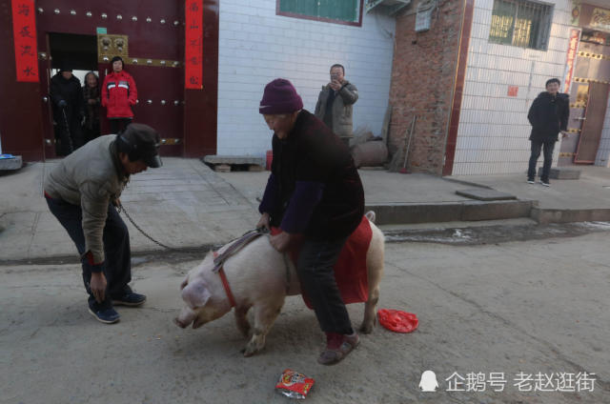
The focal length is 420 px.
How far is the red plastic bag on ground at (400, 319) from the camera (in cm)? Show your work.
Edge pixels: (377, 318), (418, 324)
Real size ≈ 29.3 cm
Apparent size = √((418 − 377)² + (324 − 318)²) = 41 px
Distance from the camera = focal length × real size ÷ apparent size = 420 × 29.3 ÷ 41 = 300.1 cm
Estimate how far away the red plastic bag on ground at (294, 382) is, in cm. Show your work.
Edge pixels: (279, 376), (309, 391)
Real size ≈ 17.6 cm
Apparent size = √((309 − 279)² + (391 − 376)²) = 34 px
Distance from the camera = focal length × real size ÷ apparent size = 420 × 17.6 ÷ 34 = 217.4 cm
